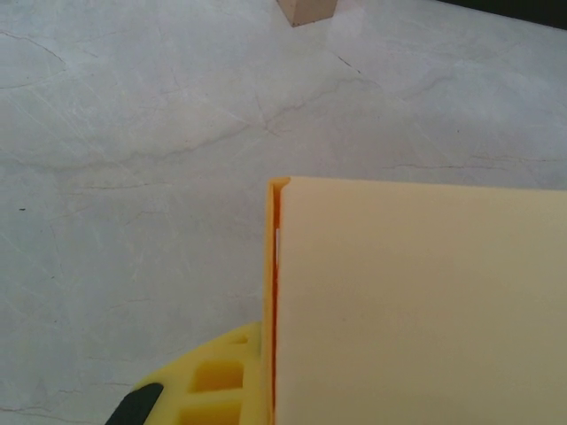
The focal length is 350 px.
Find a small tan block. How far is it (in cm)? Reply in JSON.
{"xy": [299, 12], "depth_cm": 20.7}
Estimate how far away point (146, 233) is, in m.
0.17
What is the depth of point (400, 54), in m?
0.22
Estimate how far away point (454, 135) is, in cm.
20.1
